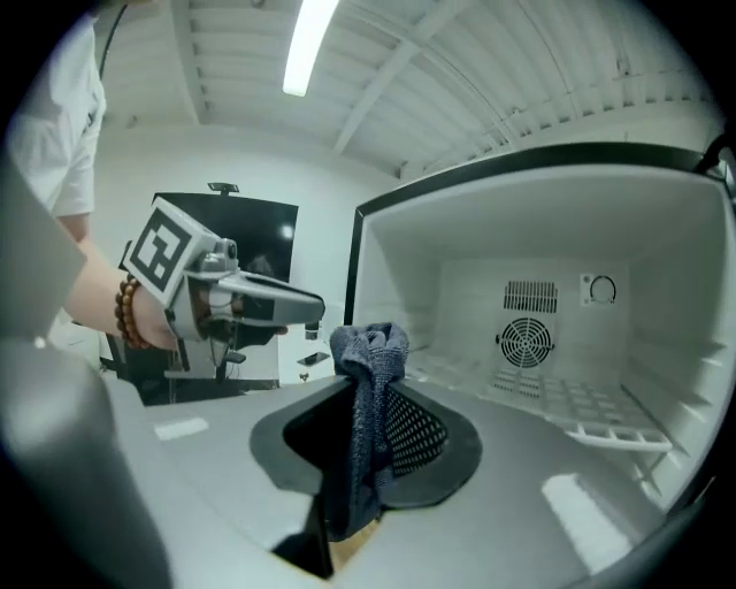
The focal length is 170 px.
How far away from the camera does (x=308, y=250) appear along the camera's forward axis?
1652 millimetres

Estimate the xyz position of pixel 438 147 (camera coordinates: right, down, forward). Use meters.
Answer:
(0.832, -1.786, 1.723)

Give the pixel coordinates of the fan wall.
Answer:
(552, 300)

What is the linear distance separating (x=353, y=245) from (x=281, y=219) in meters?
1.277

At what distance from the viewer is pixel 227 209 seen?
1.001m

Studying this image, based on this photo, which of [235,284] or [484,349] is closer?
[235,284]

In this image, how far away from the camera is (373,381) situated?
0.093m

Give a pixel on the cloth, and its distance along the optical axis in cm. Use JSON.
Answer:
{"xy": [370, 381], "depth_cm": 9.3}

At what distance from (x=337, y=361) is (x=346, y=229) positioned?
6.231 ft

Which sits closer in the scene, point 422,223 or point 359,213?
point 422,223

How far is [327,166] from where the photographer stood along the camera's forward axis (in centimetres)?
170.5

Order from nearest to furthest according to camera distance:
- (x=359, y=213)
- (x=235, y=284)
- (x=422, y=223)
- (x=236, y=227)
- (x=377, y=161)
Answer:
1. (x=235, y=284)
2. (x=422, y=223)
3. (x=359, y=213)
4. (x=236, y=227)
5. (x=377, y=161)

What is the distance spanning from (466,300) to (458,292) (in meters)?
0.023

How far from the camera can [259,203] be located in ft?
3.637

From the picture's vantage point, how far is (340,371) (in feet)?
0.324

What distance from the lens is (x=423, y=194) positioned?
0.512ft

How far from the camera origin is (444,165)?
6.625 feet

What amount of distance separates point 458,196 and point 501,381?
0.301 metres

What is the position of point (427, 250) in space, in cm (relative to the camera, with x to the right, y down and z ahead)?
(9.6, -7.1, 28.9)
